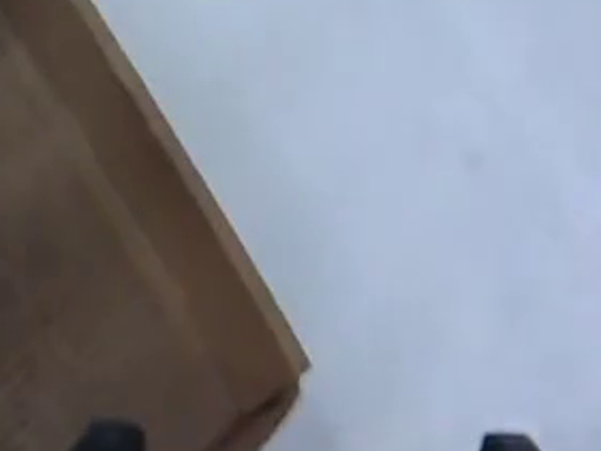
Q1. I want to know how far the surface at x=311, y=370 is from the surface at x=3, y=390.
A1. 0.088 m.

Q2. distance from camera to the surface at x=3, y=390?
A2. 0.287 m.

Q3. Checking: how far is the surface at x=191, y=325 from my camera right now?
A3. 0.308 m.

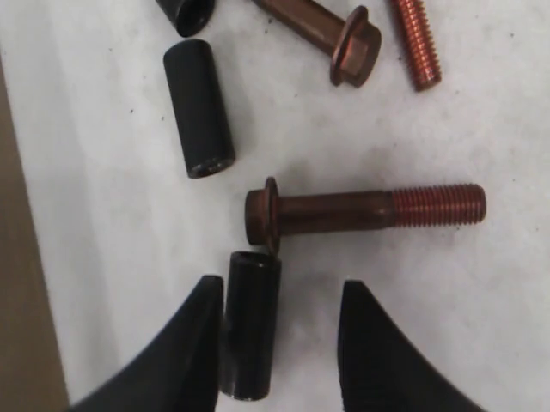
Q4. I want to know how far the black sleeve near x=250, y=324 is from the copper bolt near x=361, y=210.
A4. 0.047 m.

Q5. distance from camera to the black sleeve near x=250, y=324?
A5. 0.126 m.

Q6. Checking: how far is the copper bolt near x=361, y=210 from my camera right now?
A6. 0.126 m.

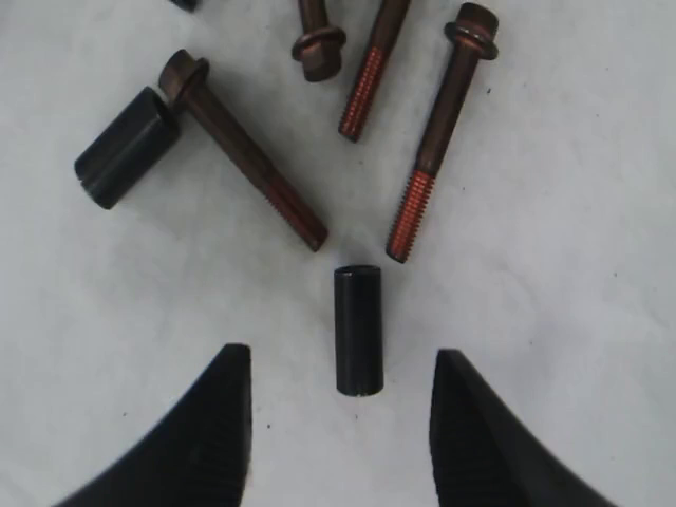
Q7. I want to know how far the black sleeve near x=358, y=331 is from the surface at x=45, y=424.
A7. 0.110 m.

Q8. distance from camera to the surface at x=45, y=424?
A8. 0.177 m.

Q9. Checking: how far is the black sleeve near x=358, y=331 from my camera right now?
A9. 0.165 m.

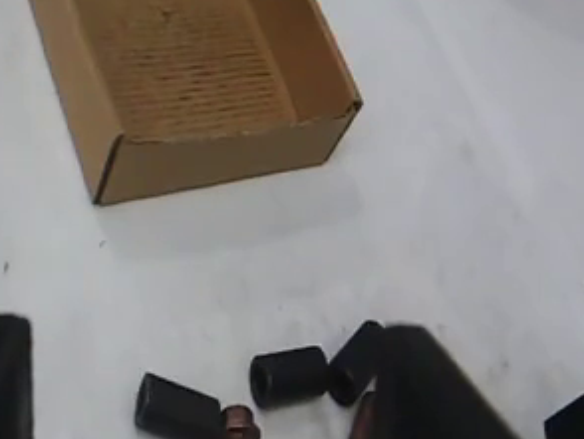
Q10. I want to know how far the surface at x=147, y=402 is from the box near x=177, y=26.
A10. 0.191 m.

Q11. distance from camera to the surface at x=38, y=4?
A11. 0.406 m.

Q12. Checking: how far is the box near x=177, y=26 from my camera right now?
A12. 0.448 m.

